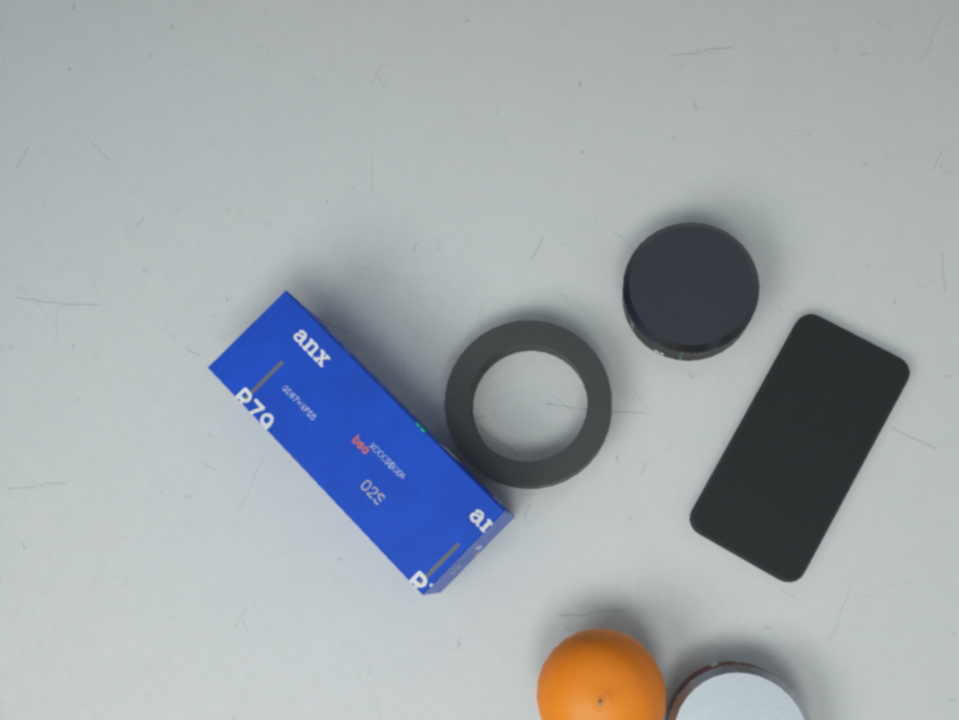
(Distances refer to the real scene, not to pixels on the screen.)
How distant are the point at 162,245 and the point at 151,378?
3.76 inches

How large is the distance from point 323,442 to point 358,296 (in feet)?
0.423

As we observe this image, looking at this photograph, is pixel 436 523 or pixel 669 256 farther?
pixel 669 256

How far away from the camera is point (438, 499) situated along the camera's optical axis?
631mm

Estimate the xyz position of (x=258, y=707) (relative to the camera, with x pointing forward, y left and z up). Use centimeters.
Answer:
(68.9, 14.2, -22.3)

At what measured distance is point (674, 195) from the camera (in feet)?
2.365

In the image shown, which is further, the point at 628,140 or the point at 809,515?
the point at 628,140

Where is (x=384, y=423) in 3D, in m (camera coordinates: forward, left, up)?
(0.643, 0.057, -0.038)

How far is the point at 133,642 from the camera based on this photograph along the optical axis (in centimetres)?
70.7

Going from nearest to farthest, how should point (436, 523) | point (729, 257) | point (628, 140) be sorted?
1. point (436, 523)
2. point (729, 257)
3. point (628, 140)

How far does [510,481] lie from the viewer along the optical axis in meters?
0.673

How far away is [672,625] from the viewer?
2.191 ft

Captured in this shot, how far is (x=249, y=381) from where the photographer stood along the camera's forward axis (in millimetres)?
659

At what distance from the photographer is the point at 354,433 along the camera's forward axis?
0.644 metres

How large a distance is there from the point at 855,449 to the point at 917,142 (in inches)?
8.30

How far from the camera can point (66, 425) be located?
2.432 ft

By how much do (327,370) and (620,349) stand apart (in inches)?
7.62
